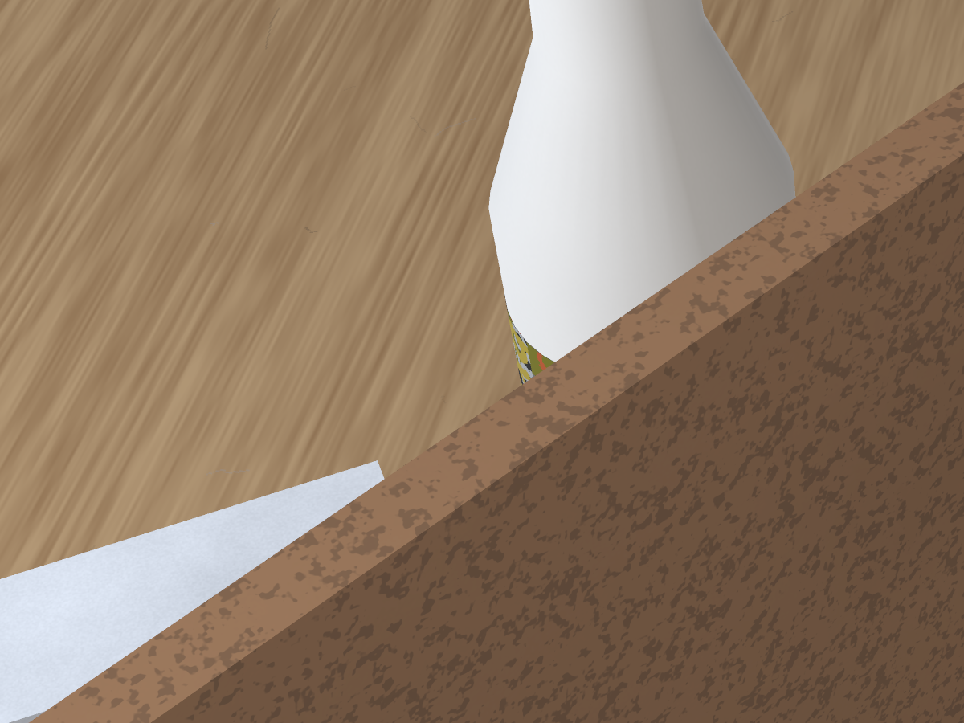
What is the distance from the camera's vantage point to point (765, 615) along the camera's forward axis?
0.412 meters

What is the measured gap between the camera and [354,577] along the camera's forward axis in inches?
13.44

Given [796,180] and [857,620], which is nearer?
[857,620]

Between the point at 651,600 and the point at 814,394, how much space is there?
0.128ft

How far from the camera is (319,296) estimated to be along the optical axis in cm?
71.3

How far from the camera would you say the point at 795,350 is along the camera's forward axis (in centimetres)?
38.1

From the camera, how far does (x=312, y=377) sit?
0.690 m

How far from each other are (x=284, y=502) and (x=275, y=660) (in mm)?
276

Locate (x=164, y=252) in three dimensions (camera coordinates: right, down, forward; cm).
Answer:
(-8.9, -3.1, 73.5)

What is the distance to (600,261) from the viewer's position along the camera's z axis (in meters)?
0.491

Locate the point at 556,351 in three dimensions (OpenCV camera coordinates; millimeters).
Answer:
(15, -2, 513)

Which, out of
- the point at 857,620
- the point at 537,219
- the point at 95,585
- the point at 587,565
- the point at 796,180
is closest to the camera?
the point at 587,565

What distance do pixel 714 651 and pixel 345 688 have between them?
3.07 inches

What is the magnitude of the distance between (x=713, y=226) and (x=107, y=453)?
0.242 m

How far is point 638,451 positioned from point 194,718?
75 millimetres

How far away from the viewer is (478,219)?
2.380 ft

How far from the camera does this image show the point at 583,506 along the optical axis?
36.6 centimetres

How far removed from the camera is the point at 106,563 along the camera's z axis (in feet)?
1.998

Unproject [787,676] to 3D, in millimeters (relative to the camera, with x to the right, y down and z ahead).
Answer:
(50, 51, 425)

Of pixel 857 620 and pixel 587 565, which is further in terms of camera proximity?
pixel 857 620

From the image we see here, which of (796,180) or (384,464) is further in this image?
(796,180)

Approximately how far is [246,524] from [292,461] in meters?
0.059

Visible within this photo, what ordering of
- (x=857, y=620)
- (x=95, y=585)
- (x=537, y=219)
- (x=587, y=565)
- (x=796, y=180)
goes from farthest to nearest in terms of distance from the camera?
(x=796, y=180) > (x=95, y=585) > (x=537, y=219) > (x=857, y=620) > (x=587, y=565)
